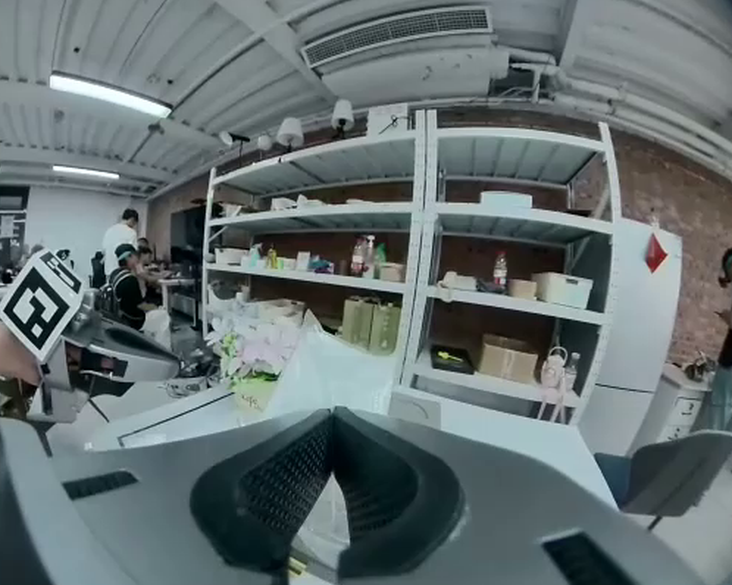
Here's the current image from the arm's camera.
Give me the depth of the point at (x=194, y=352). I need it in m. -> 1.80
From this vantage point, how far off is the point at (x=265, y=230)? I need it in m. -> 2.08
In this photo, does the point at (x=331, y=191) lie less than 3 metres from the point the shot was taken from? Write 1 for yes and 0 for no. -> 1
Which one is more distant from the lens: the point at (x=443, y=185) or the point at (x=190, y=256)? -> point at (x=190, y=256)
